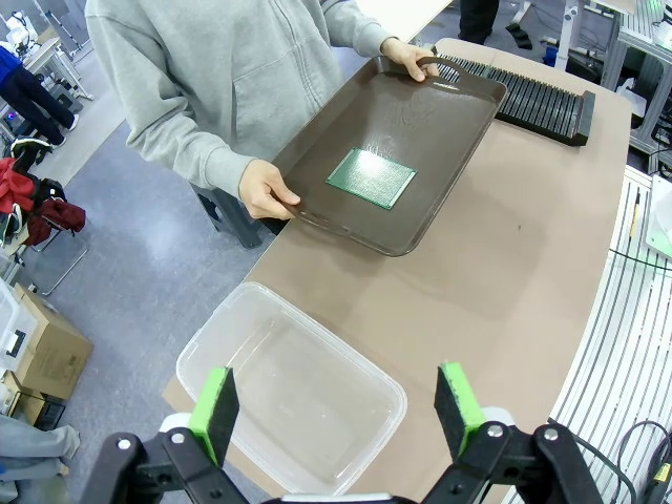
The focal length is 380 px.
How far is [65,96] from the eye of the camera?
10.073 feet

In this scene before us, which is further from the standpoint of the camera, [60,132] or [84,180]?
[60,132]

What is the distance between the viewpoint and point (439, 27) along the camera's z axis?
248.2 cm

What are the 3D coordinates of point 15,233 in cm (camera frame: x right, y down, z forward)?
(-188.9, -13.7, 165.0)

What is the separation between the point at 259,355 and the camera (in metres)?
0.639

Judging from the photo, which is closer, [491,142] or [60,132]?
[491,142]

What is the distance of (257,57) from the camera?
22.73 inches

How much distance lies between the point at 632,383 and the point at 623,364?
0.157 feet

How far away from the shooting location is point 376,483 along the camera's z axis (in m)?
0.500

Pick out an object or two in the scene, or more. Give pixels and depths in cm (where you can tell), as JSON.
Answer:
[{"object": "long black rack", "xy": [524, 98], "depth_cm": 77.4}, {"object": "clear box", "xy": [289, 387]}]

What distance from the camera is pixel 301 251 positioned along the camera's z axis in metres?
0.721

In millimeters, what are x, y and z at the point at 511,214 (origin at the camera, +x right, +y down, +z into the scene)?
(334, -80, 665)

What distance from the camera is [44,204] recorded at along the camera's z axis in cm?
177.3

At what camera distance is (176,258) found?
1.905m

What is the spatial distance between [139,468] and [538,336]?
612 millimetres

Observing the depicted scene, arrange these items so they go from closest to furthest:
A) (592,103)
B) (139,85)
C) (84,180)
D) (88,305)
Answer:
(139,85) → (592,103) → (88,305) → (84,180)

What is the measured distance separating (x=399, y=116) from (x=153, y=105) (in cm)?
41.8

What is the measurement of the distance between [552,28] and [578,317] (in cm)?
287.0
